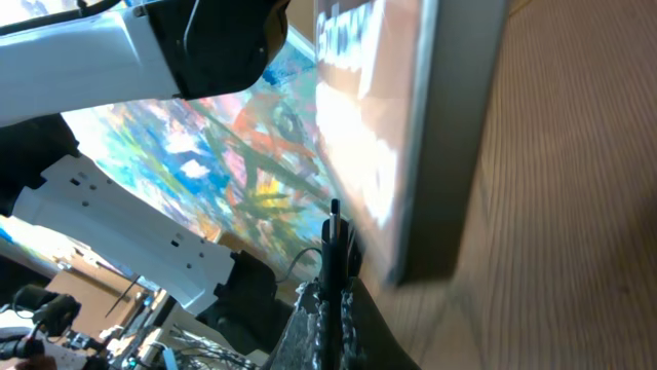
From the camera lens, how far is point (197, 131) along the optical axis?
113.2 cm

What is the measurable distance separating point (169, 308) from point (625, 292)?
1.45 meters

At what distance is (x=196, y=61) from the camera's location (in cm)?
18.8

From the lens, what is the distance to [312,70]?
2.678ft

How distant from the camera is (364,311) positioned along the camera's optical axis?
7.3 centimetres

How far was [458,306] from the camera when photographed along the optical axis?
310 millimetres

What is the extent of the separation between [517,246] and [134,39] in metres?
0.33

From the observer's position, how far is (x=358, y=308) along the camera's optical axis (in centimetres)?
7.4

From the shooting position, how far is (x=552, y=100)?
1.213 ft

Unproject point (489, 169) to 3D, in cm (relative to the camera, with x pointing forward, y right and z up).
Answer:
(38.9, 19.2, 1.7)

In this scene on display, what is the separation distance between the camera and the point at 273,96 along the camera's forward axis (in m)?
0.91

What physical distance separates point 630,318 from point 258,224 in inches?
54.44

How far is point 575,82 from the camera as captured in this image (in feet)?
1.17

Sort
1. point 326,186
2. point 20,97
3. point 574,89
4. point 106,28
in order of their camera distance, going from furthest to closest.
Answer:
point 326,186
point 574,89
point 20,97
point 106,28

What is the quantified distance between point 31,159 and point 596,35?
58.7 centimetres

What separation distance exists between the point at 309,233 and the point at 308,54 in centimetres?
80.6

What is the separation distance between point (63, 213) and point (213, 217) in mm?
1341

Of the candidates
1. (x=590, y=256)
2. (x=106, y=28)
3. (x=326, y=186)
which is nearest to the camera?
(x=106, y=28)

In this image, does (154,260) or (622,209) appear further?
(154,260)

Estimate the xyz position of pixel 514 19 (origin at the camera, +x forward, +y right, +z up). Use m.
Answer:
(0.550, 0.316, 0.274)

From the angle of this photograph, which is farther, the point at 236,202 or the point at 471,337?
the point at 236,202

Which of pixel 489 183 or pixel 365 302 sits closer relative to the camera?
pixel 365 302

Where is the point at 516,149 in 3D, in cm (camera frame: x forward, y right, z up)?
(37.0, 21.4, 3.8)
